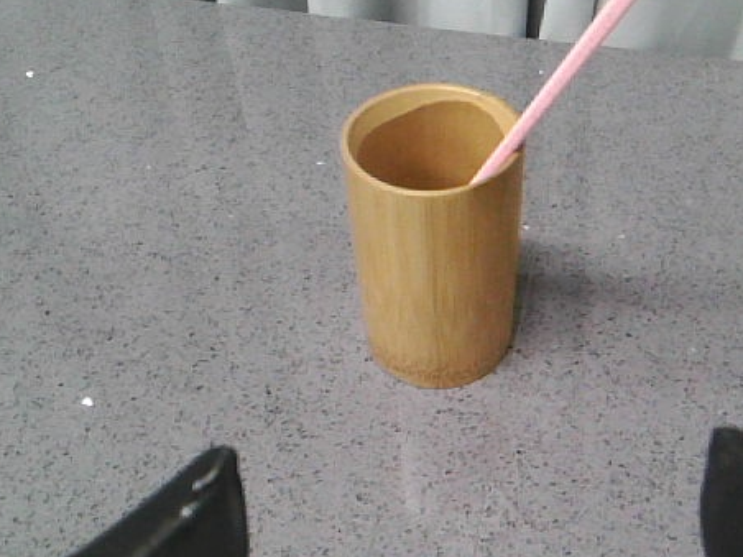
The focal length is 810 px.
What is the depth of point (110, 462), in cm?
37.8
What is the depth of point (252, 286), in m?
0.461
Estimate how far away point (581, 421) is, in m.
0.398
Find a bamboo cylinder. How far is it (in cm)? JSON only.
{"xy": [434, 239], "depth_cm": 33.3}
